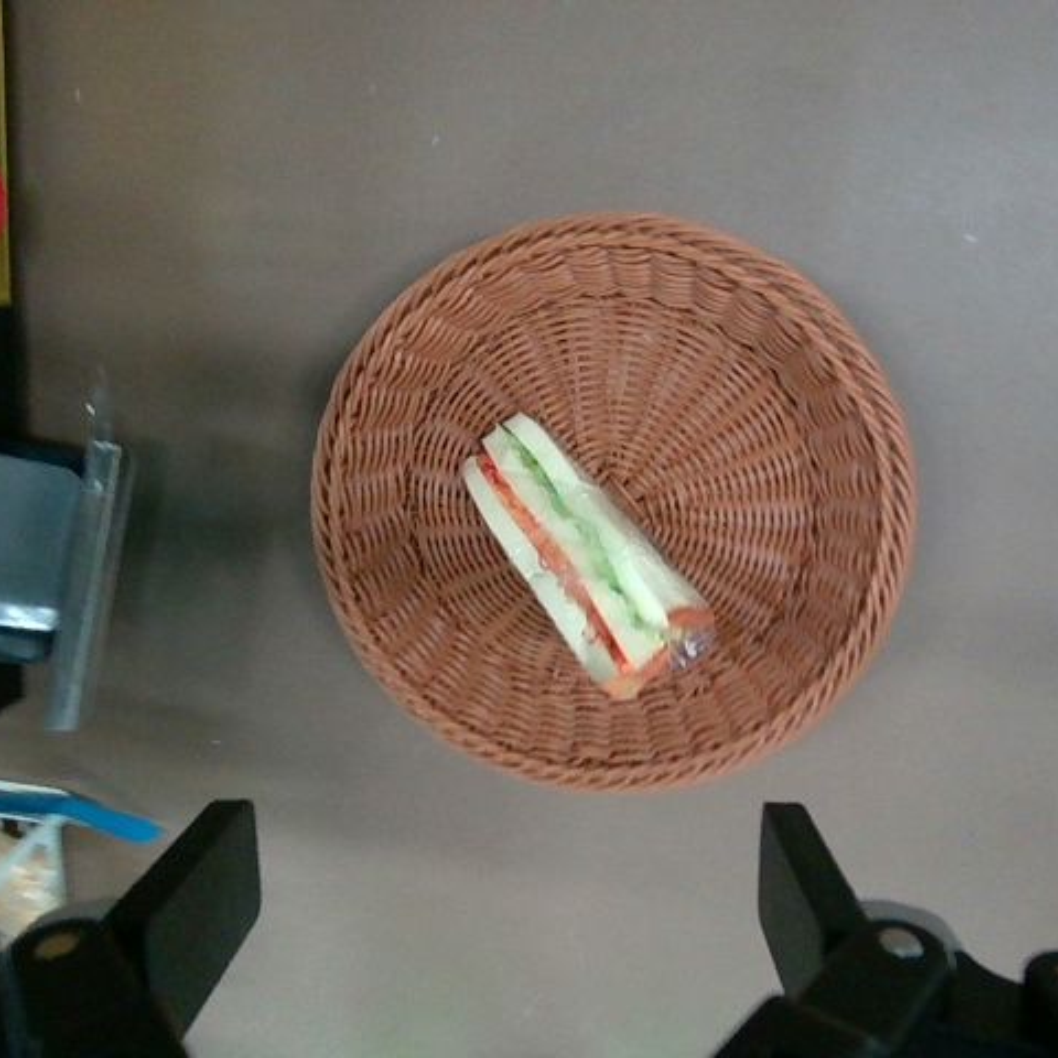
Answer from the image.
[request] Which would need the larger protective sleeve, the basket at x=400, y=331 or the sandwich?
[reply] the basket
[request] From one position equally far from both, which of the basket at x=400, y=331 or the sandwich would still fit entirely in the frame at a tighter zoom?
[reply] the sandwich
